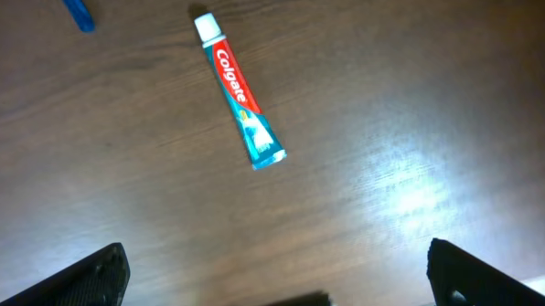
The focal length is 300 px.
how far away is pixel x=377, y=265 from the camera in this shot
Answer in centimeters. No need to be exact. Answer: Around 35 cm
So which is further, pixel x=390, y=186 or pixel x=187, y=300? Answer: Pixel x=187, y=300
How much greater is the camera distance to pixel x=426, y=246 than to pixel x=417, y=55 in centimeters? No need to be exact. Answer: Around 7 cm
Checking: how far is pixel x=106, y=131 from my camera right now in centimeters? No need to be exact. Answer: Around 30 cm
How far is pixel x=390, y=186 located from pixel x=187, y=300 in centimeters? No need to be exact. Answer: Around 28 cm
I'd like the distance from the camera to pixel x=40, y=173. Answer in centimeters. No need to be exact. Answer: Around 31 cm
